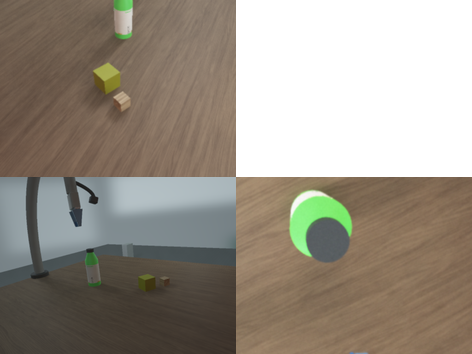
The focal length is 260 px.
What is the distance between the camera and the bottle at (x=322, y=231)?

17.3 cm

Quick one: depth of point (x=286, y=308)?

35.2 cm

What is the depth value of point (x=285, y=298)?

34.7 cm

